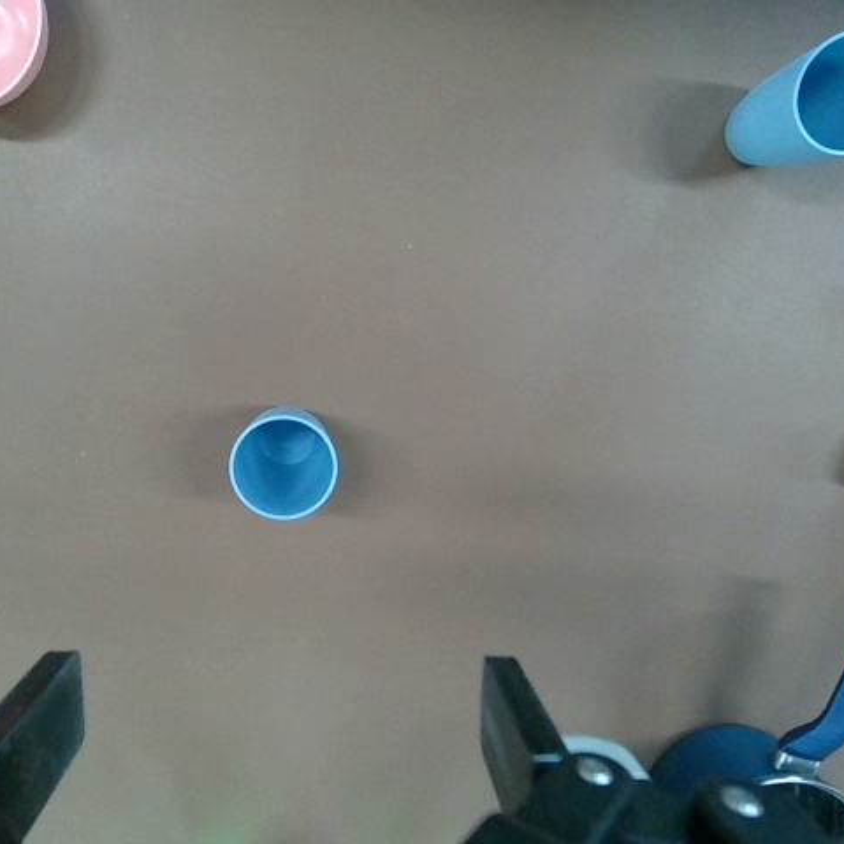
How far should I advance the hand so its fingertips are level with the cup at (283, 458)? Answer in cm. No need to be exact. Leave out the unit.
44

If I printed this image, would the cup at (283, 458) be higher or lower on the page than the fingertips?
higher

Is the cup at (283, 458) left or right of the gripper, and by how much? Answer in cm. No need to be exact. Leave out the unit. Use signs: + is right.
-3

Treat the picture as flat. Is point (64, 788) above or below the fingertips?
below

